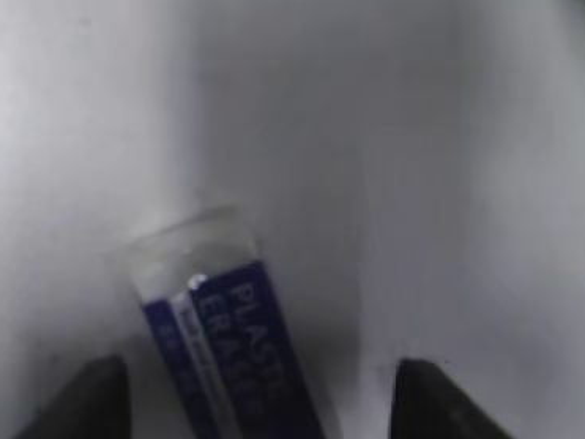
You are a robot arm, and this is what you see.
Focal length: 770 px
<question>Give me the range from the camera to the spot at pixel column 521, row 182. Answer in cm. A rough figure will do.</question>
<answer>13 cm</answer>
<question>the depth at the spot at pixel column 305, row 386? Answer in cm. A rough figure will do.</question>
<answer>13 cm</answer>
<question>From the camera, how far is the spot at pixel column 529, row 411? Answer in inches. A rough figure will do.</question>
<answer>6 in</answer>
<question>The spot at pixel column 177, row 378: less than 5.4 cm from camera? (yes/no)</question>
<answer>No</answer>
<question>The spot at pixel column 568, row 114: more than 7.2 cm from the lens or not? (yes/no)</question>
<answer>Yes</answer>
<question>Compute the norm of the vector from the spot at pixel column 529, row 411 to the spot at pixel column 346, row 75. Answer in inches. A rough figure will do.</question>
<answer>3 in</answer>
